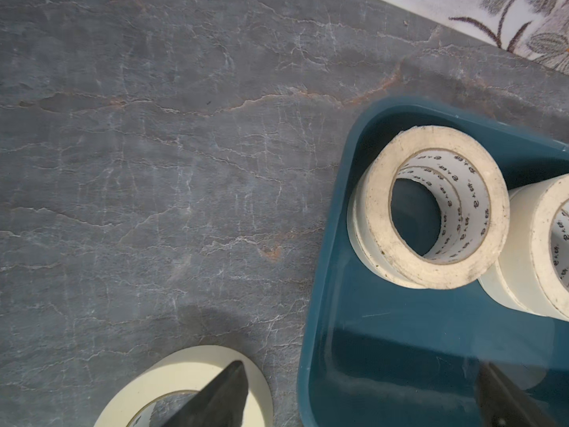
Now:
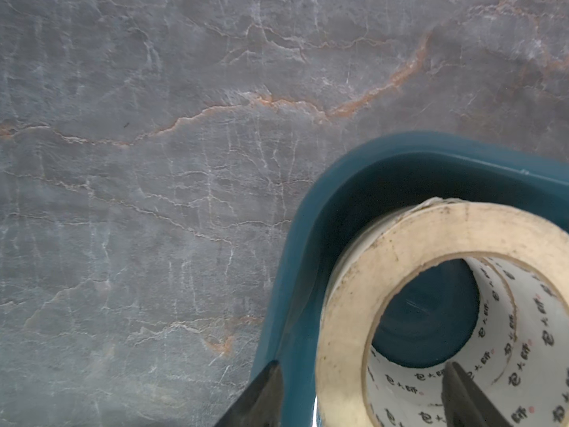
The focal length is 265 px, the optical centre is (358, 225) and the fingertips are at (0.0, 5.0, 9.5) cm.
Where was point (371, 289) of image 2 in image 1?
[391, 163]
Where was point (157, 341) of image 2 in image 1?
[224, 250]
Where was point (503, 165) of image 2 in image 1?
[446, 112]
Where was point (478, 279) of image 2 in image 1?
[439, 201]
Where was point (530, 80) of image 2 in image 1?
[459, 90]
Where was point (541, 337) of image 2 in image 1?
[473, 206]
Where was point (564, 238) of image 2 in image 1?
[477, 143]
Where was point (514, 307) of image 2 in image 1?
[459, 201]
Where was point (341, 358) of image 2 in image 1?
[378, 197]
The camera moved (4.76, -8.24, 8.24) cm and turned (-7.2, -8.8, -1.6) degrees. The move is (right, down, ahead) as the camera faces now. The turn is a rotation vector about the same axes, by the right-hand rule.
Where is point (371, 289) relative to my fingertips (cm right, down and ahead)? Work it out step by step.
Same point in image 1: (391, 163)
Lens distortion: small
Corrected for the turn = (391, 163) rotated by (7.2, 8.8, 1.6) degrees = (438, 125)
Parallax in y = 125 - 289 = -164 px
Pixels from centre = 125 - 225 = -100 px
Depth = (focal length × move down - pixels from centre × move ahead) / parallax = (265 × (-8.24) - (-100) × 8.24) / (-164) = (-2183.6 - (-824)) / (-164) = -1359.6 / (-164) = 8.3 cm
Right of the camera = (x - centre x) × depth / focal length = (371 - 358) × 8.3 / 265 = 0.4 cm
Down from the camera = (y - centre y) × depth / focal length = (289 - 225) × 8.3 / 265 = 2.0 cm
From the fingertips = (right, down, depth) - fingertips = (0.4, 2.0, 8.3) - (0.0, 5.0, 9.5) = (0.4, -3.0, -1.2) cm
Between the fingers? no
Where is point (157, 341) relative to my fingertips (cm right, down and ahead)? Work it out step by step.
Same point in image 1: (224, 250)
Lens distortion: small
Corrected for the turn = (224, 250) rotated by (7.2, 8.8, 1.6) degrees = (272, 213)
Parallax in y = 213 - 341 = -128 px
Pixels from centre = 213 - 225 = -12 px
Depth = (focal length × move down - pixels from centre × move ahead) / parallax = (265 × (-8.24) - (-12) × 8.24) / (-128) = (-2183.6 - (-98.88)) / (-128) = -2084.72 / (-128) = 16.3 cm
Right of the camera ≈ -12.5 cm
Down from the camera ≈ 6.6 cm
From the fingertips = (right, down, depth) - fingertips = (-12.5, 6.6, 16.3) - (0.0, 5.0, 9.5) = (-12.5, 1.6, 6.8) cm
Between the fingers? no
